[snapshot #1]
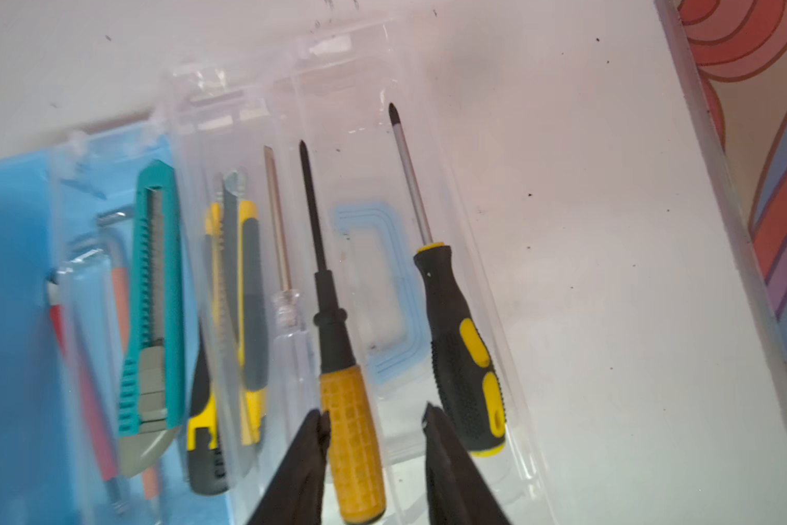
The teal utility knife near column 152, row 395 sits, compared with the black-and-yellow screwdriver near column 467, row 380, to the left in the photo.
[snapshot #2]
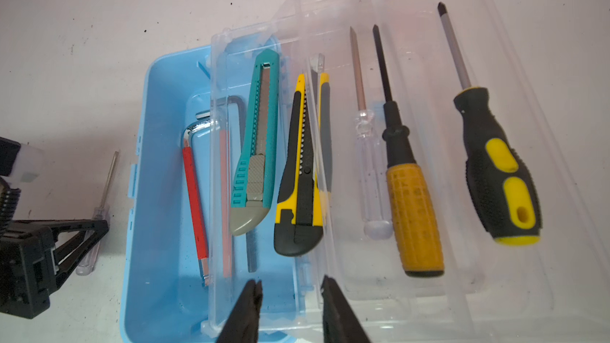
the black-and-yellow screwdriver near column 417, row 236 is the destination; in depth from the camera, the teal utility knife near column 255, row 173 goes closer
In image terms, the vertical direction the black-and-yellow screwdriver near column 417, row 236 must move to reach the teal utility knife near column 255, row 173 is up.
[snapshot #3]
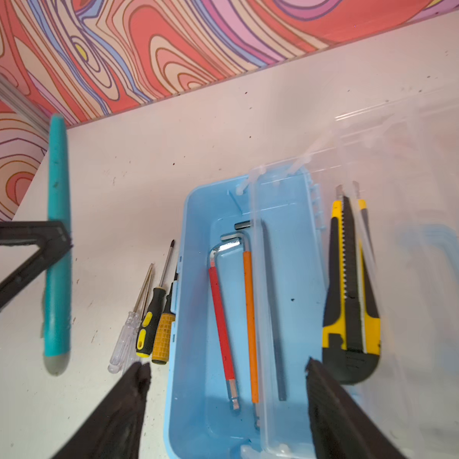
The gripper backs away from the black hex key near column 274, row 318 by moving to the left.
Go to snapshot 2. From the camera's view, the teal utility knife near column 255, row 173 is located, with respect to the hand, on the left.
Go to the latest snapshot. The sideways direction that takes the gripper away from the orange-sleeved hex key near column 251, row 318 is left.
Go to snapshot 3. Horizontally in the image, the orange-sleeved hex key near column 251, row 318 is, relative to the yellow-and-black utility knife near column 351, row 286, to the left.
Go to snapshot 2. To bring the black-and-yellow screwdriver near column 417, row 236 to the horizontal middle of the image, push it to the left.
